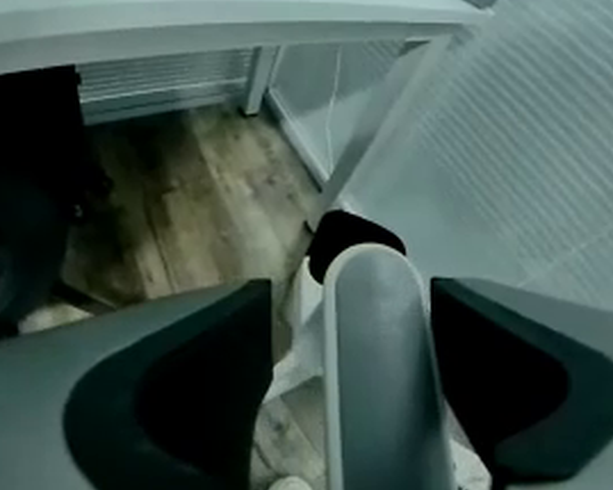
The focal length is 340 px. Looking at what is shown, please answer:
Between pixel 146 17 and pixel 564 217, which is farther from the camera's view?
pixel 564 217

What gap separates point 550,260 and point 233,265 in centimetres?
75.3

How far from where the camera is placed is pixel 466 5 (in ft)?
1.286

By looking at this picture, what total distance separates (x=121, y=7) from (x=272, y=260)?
0.827 m

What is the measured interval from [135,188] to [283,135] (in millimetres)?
520

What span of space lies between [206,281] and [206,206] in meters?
0.218

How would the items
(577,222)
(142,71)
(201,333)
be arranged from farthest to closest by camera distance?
(142,71)
(577,222)
(201,333)

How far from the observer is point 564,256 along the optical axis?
0.577 metres

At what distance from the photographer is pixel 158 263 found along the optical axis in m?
0.909

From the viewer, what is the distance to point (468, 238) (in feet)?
2.454

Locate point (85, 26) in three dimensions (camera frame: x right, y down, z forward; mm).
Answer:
(-161, -135, 191)

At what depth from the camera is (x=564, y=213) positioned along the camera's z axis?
21.18 inches

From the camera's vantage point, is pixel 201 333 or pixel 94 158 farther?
pixel 94 158

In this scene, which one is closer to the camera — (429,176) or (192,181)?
(429,176)

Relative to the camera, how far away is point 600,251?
511 millimetres

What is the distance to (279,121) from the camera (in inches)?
47.46

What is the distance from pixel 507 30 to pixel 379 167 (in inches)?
19.11

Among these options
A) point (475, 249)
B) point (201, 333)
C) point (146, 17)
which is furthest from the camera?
point (475, 249)

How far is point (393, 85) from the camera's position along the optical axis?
0.558 m

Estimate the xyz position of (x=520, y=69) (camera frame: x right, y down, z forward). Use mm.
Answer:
(378, -287, 474)

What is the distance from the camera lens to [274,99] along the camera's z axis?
1171 mm

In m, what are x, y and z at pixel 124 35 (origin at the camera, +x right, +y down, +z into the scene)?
(-0.149, -0.148, 0.223)

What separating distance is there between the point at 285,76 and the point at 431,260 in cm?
76.6
